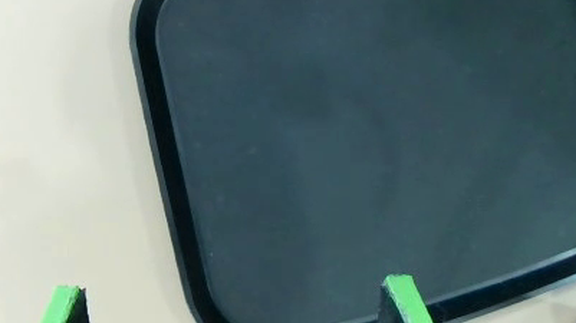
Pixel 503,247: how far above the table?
Around 0.0 centimeters
